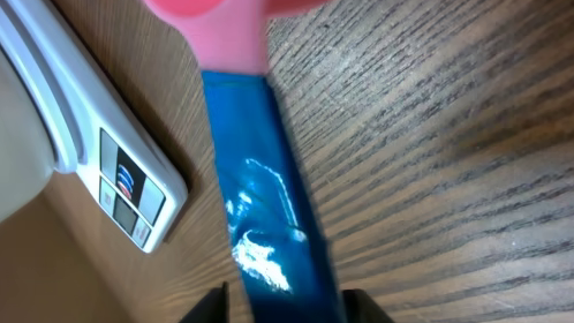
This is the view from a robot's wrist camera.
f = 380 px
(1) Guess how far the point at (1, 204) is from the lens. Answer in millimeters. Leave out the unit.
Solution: 228
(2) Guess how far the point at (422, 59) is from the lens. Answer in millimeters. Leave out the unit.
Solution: 89
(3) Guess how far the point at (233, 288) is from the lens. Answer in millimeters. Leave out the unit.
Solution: 263
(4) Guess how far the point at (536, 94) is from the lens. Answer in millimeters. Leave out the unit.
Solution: 76
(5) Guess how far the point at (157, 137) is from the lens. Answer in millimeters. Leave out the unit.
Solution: 224
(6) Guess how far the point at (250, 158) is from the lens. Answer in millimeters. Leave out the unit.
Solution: 83
